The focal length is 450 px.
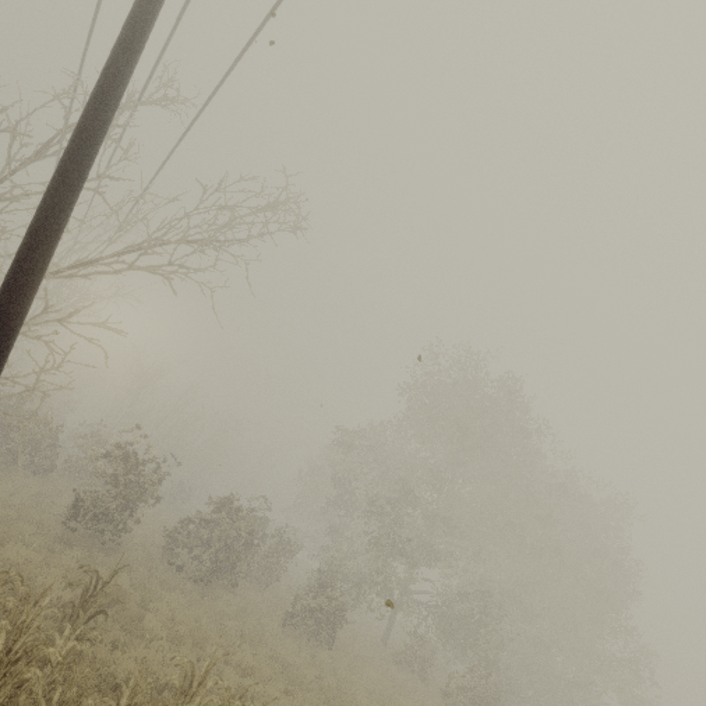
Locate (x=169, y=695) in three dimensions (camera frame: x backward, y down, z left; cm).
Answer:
(-881, 676, 356)

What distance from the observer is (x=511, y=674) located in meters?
23.5

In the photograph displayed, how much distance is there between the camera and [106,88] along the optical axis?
460 centimetres

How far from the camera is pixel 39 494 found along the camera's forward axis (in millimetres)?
18847

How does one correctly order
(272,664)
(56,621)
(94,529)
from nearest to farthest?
(56,621)
(272,664)
(94,529)

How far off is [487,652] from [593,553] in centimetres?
905

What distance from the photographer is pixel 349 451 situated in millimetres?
26370

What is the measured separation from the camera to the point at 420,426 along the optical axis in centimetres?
2660

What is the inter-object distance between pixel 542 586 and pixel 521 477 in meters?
7.25

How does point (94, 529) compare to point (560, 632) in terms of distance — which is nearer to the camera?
point (94, 529)

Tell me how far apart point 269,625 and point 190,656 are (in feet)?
24.1

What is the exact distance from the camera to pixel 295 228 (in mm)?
13346

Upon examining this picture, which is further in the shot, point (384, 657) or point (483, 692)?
point (384, 657)

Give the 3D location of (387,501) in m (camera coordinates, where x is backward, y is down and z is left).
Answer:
(-24.70, 8.41, -2.04)

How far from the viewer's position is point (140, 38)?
482cm

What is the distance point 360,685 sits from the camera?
47.7ft

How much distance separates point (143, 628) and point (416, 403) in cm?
2043

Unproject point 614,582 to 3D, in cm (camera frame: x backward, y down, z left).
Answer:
(-2464, 1349, -1541)

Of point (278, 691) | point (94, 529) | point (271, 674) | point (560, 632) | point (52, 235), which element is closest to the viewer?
point (52, 235)

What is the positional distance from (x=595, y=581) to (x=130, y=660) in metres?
27.0

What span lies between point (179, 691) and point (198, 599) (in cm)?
990

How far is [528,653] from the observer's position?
80.8 ft
